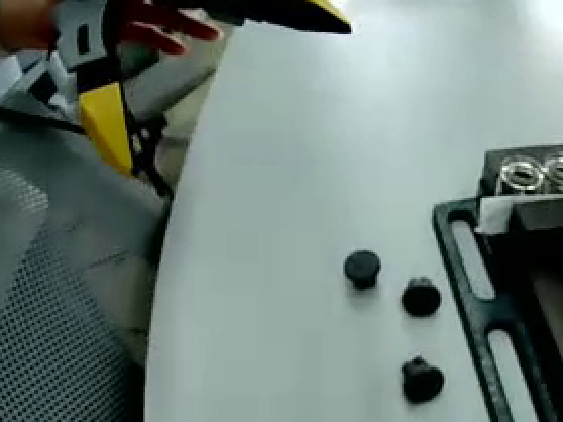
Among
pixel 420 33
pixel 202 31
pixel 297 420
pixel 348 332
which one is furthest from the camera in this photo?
pixel 420 33

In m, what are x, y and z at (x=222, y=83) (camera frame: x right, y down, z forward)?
(-0.070, -0.136, 0.446)

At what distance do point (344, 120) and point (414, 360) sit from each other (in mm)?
211

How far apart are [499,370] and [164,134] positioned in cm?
191.2

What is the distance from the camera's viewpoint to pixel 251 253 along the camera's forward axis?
25.7cm

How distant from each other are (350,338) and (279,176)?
13.8 cm

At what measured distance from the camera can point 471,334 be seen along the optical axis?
0.570 feet

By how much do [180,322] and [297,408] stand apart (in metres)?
0.092

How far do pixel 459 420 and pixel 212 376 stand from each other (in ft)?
0.407

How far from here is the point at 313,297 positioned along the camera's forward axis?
22.1 cm

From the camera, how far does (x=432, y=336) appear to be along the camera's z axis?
184mm

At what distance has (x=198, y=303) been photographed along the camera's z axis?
0.800 feet

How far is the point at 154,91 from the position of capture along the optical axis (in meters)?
1.492

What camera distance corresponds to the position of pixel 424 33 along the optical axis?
0.427 m

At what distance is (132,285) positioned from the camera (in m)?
0.286

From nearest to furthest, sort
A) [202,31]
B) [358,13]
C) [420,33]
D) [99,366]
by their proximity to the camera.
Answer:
[99,366] → [202,31] → [420,33] → [358,13]

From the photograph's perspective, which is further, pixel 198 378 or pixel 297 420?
pixel 198 378

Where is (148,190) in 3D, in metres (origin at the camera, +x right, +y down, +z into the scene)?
(-0.105, -0.020, 0.325)

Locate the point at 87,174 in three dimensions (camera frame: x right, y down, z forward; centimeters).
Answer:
(-14.3, -3.4, 29.0)

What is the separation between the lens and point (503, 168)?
0.591 feet

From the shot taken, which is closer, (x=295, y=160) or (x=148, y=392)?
(x=148, y=392)

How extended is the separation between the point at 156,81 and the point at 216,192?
1413 millimetres

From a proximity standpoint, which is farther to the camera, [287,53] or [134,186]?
[287,53]
